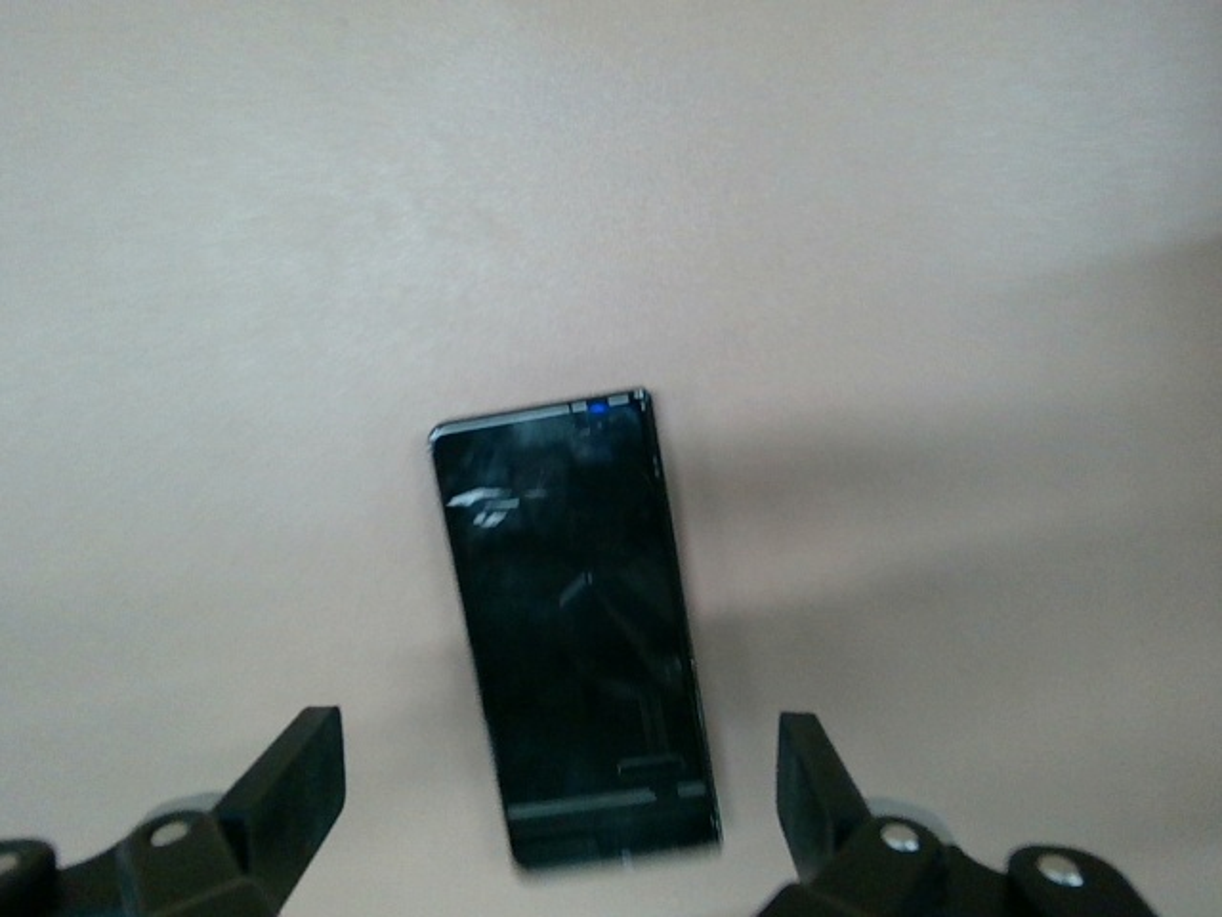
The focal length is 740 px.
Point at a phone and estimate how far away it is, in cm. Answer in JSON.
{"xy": [554, 488], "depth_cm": 23.4}
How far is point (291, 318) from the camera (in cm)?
23.5
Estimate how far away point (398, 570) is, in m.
0.246
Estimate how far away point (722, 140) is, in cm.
23.1
